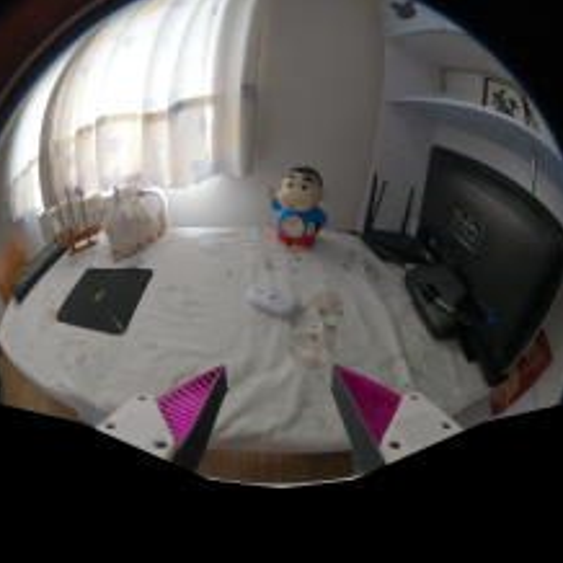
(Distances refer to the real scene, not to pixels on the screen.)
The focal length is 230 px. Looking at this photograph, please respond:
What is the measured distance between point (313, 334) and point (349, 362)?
0.085 metres

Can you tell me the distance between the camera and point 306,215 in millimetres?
564

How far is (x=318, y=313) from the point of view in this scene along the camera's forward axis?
444 millimetres

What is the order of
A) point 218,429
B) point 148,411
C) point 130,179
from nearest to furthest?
point 148,411, point 218,429, point 130,179

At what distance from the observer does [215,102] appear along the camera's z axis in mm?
589

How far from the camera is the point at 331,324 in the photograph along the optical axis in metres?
0.426

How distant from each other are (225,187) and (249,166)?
0.168m

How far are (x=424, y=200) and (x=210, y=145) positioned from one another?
2.411 ft

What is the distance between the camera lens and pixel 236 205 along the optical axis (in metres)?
0.897

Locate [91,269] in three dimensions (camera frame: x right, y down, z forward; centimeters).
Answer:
(-53.7, -3.4, 46.4)

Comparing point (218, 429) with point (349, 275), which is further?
point (349, 275)

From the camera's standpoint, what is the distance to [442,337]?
0.389 meters

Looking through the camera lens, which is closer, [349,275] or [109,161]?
[349,275]

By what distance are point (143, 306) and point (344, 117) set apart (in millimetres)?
885

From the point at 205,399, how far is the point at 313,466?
104.7cm

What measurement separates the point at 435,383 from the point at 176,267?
63.0 centimetres

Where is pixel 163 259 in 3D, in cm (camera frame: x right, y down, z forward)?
(-31.0, -5.9, 53.9)

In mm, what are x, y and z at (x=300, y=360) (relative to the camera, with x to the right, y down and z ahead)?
(32, 130, 359)

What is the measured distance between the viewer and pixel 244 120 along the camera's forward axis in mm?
594

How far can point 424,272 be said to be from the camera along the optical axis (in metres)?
0.482

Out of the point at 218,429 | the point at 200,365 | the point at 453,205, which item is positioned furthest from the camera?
the point at 453,205

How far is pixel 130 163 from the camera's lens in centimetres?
69.2

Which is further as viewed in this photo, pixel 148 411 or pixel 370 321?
pixel 370 321
